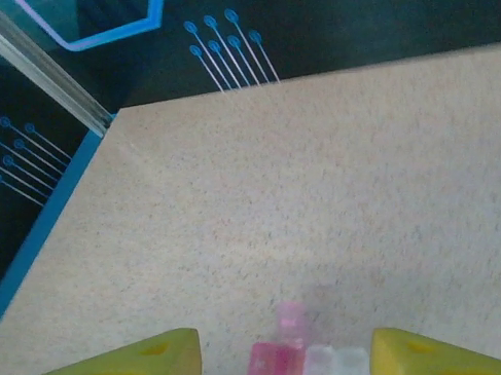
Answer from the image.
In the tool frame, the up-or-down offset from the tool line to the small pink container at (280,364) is 23.0 cm down.
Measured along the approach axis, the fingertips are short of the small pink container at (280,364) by 19.9 cm.
